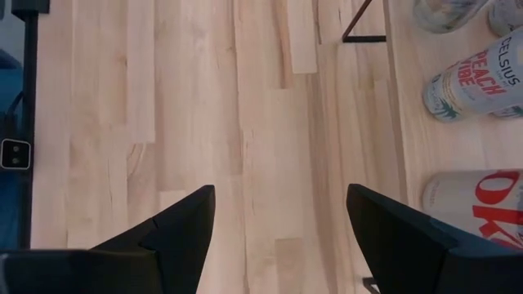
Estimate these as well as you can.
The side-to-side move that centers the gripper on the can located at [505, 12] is 0.25 meters to the right.
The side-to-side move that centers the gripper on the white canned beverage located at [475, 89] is 0.17 meters to the right.
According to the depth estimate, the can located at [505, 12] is 0.29 meters from the camera.
